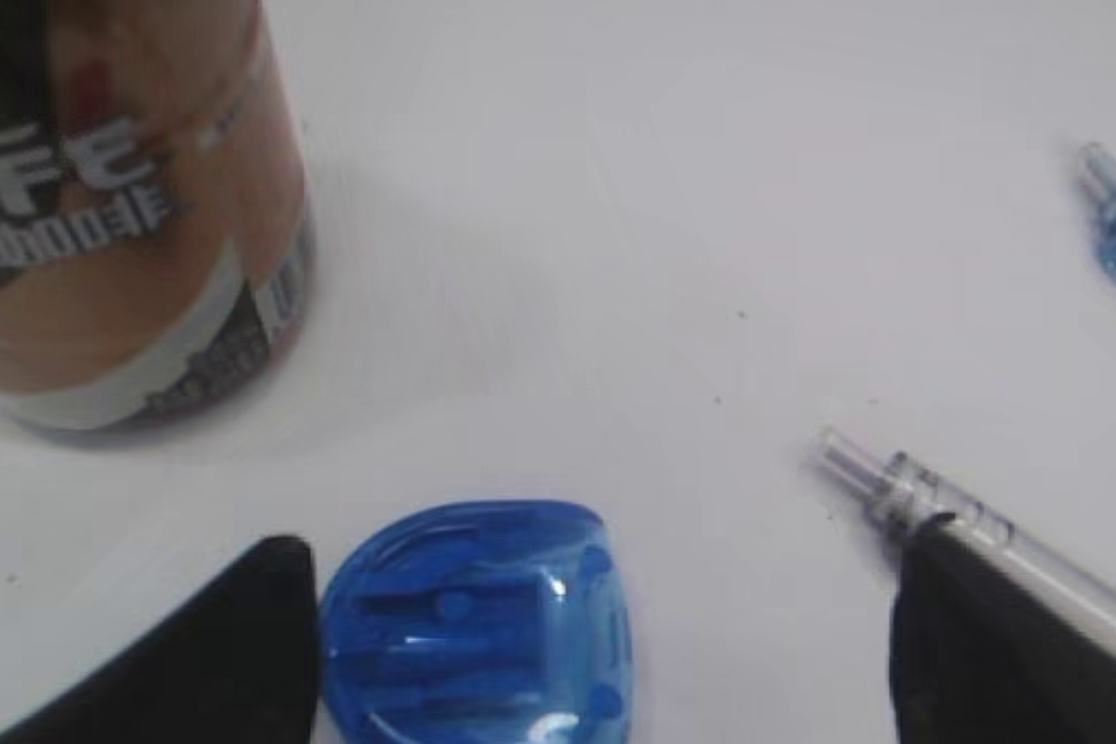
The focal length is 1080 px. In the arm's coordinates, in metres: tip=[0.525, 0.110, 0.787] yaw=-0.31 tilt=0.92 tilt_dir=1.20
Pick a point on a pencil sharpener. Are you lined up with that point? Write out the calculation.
Pencil sharpener: at (476, 648)
Spot straight below the gripper: (591, 660)
Gap right in the image ≈ -0.014 m
Gap up in the image ≈ 0.002 m
Image right, in the arm's axes = (cos(yaw), sin(yaw)) = (cos(-0.31), sin(-0.31)) = (0.952, -0.305)
Image up, in the arm's axes = (-sin(yaw), cos(yaw)) = (0.305, 0.952)
Move = gap right * image right + gap up * image up = -0.014 * (0.952, -0.305) + 0.002 * (0.305, 0.952) = (-0.013, 0.006) m
Target = tip + move = (0.525, 0.110) + (-0.013, 0.006) = (0.512, 0.116) m
Length of the move = sqrt((-0.013)^2 + 0.006^2) = 0.014 m
Lined up (within 0.02 m)? 0.014 < 0.02, so yes
